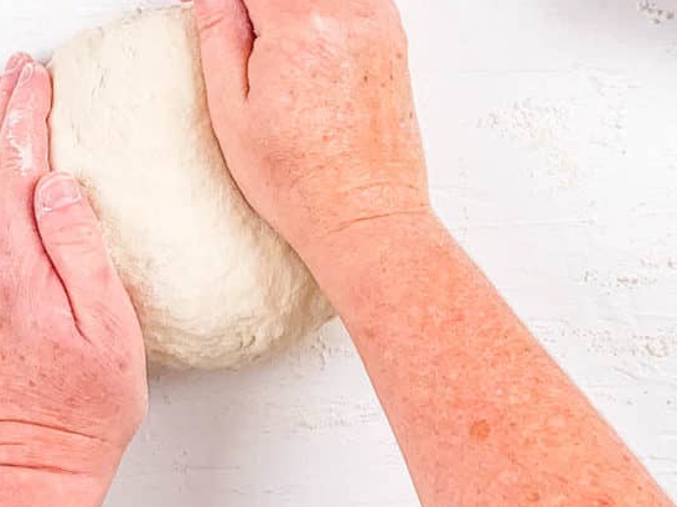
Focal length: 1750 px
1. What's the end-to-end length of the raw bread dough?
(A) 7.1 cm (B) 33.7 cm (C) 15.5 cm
C
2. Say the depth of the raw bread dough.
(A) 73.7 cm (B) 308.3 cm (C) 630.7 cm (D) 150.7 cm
A
